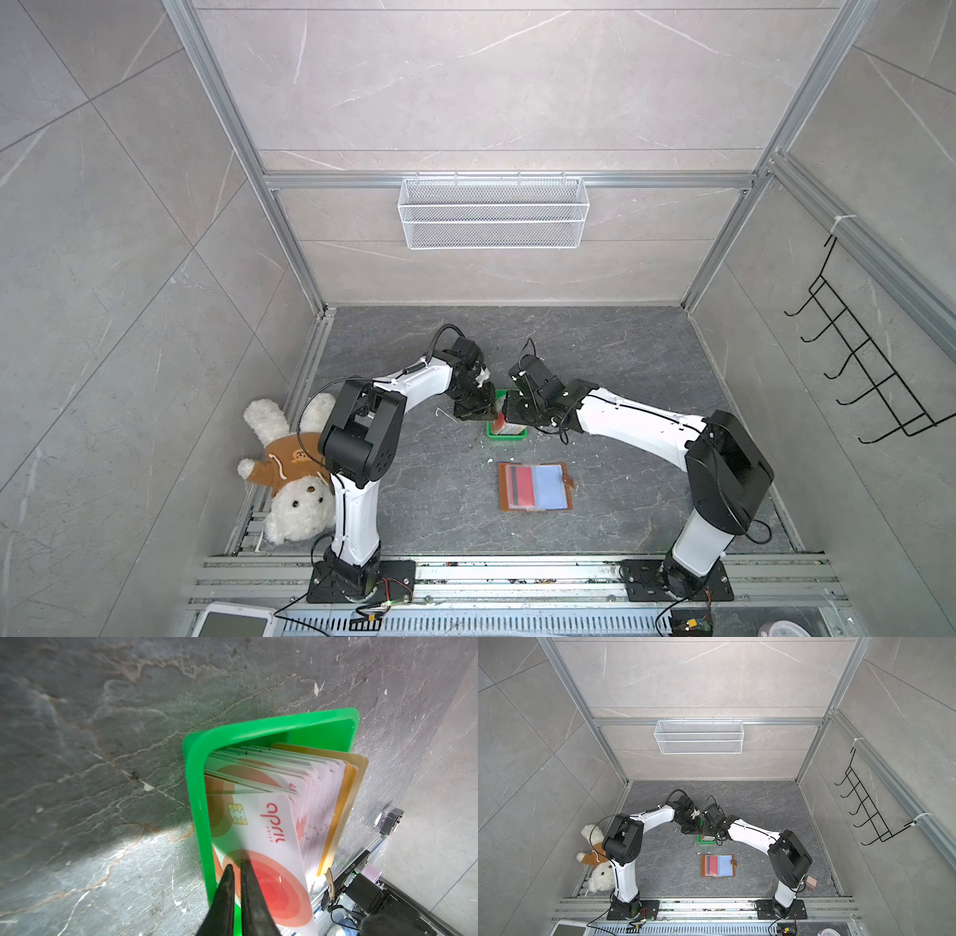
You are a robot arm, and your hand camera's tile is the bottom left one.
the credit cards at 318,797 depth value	8.1 cm
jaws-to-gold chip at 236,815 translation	0.0 cm right, then 3.6 cm up, then 0.4 cm forward
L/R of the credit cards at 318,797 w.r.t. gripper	Right
